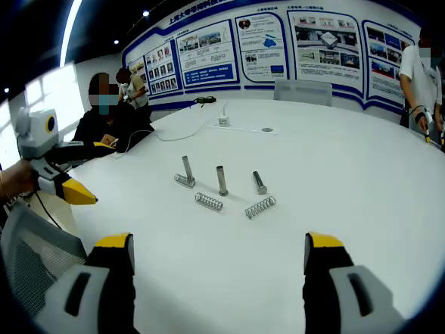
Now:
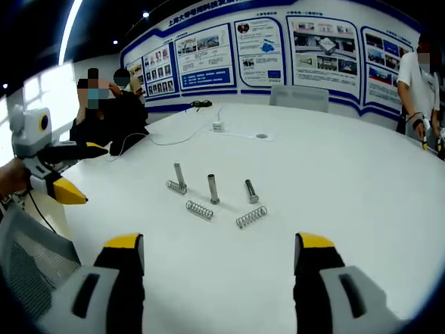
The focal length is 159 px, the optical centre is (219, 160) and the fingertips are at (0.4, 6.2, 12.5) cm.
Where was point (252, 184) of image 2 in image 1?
[260, 175]
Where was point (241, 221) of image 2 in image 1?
[250, 211]
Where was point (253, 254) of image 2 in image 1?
[262, 244]
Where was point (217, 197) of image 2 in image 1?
[226, 189]
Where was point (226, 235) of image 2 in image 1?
[235, 226]
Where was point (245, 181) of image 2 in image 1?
[253, 172]
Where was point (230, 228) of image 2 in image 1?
[239, 219]
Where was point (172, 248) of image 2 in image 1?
[182, 240]
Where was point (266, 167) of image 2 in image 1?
[273, 159]
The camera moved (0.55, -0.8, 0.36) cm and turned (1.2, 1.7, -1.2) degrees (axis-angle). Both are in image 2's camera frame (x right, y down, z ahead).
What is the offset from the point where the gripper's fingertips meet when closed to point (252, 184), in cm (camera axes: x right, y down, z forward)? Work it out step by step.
In image 1: (260, 175)
Lens distortion: small
Without the rotation = (260, 175) rotated by (-1.2, -1.7, 1.2) degrees = (255, 179)
Shift in y = 179 - 184 = -5 px, too small to triangulate
Depth ≈ 31.8 cm
Right of the camera = (x - centre x) * depth / focal length = (252 - 219) * 31.8 / 159 = 6.6 cm
Down from the camera = (y - centre y) * depth / focal length = (184 - 160) * 31.8 / 159 = 4.8 cm
From the fingertips = (right, down, depth) - fingertips = (6.6, 4.8, 31.8) - (0.4, 6.2, 12.5) = (6.2, -1.4, 19.3) cm
Between the fingers? no
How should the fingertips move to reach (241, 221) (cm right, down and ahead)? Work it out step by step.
In image 1: (250, 211)
Lens distortion: small
Without the rotation = (250, 211) rotated by (-1.2, -1.7, 1.2) degrees = (244, 215)
Shift in y = 215 - 221 = -6 px, too small to triangulate
Depth ≈ 23.6 cm
Right of the camera ≈ 3.4 cm
Down from the camera ≈ 9.5 cm
From the fingertips = (right, down, depth) - fingertips = (3.4, 9.5, 23.6) - (0.4, 6.2, 12.5) = (3.0, 3.3, 11.1) cm
Between the fingers? no
